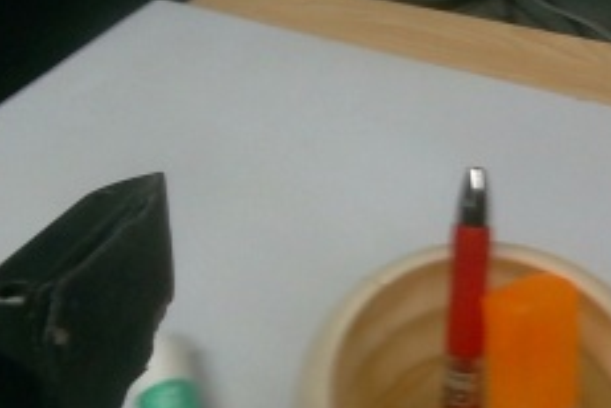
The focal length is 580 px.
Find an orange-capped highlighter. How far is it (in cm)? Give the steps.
Position in the image: (530, 306)
Edge pixels: (488, 382), (577, 382)
Size in the image = 577 - 488 = 89 px
Physical size ≈ 2.4 cm
Depth = focal length * physical size / size in the image = 580 * 2.4 / 89 = 15.6 cm
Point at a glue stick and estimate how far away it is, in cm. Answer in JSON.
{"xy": [170, 398], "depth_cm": 23.2}
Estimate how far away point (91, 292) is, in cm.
6.9
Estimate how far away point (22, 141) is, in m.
0.413
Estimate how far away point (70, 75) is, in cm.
46.8
